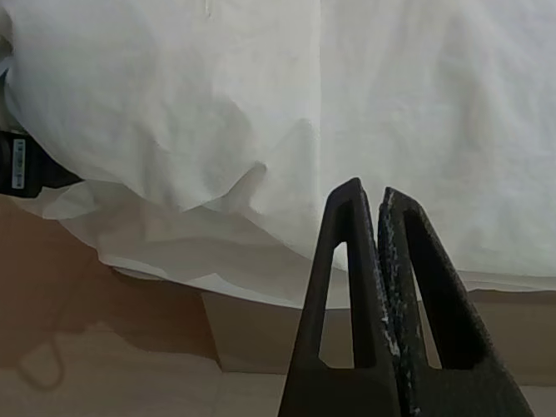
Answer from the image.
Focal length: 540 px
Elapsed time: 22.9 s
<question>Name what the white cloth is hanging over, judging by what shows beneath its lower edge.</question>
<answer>A tan, box-like base</answer>
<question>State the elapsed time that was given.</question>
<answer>The elapsed time is 22.9 s.</answer>
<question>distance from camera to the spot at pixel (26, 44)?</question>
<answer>approx. 0.387 metres</answer>
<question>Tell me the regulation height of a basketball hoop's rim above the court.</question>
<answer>A regulation basketball rim is 10 feet, or about 3.05 metres, above the court.</answer>
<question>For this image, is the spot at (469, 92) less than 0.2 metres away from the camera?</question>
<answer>nope</answer>
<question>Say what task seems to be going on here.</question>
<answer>The gripper seems to be positioned to handle or arrange the white cloth, though the exact task isn't clear.</answer>
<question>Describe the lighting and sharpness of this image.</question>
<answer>The image is dimly lit and slightly soft, with muted colours.</answer>
